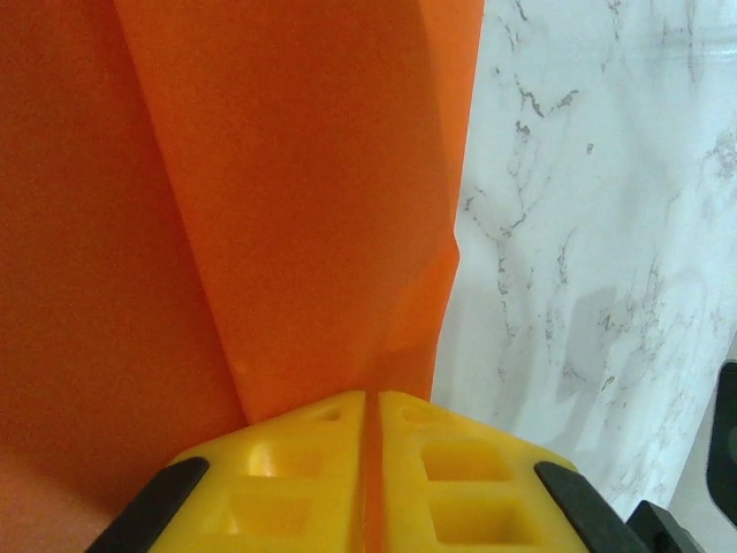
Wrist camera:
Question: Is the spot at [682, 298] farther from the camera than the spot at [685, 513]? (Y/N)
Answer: N

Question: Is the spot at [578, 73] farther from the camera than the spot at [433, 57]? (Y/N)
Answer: Y

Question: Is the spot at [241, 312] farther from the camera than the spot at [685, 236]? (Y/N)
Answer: N

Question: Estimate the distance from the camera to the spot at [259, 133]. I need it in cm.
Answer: about 6.4 cm

